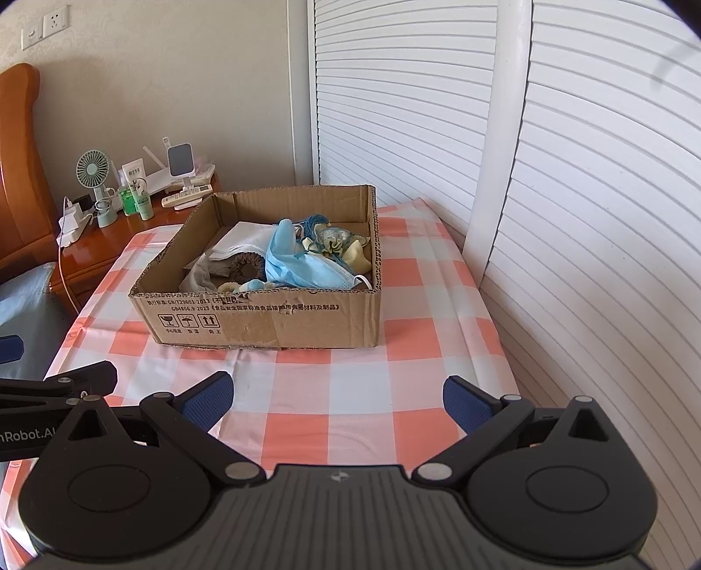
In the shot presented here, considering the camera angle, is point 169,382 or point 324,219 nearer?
point 169,382

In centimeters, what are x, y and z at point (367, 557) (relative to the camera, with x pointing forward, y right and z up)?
(3.7, 0.4, -3.8)

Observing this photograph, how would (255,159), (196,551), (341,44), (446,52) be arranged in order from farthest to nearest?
(255,159), (341,44), (446,52), (196,551)

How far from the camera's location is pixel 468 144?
0.428 metres

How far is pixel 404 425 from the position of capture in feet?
0.867

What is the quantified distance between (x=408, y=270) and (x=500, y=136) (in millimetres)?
213

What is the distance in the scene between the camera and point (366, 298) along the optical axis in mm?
278

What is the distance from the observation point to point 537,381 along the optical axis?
387mm

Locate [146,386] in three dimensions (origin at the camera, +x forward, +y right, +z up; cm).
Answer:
(29.7, -20.7, -9.2)

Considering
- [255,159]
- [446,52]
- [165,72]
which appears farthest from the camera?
[255,159]

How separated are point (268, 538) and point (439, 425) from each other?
253 mm

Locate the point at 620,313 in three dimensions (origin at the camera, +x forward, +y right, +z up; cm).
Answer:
(24.5, 28.8, -1.4)

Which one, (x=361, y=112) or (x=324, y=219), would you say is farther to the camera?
(x=361, y=112)

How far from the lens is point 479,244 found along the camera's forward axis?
1.400 feet

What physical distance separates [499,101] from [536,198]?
0.410 ft

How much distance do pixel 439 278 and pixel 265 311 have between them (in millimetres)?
233

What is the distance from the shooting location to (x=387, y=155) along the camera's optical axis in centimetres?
64.9

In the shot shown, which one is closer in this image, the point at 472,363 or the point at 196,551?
the point at 196,551

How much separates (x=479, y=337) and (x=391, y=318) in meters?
0.100

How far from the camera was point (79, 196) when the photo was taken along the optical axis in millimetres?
767

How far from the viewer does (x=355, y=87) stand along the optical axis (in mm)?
654

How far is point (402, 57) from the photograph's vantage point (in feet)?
1.549

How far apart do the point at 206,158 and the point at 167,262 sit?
72.9 centimetres
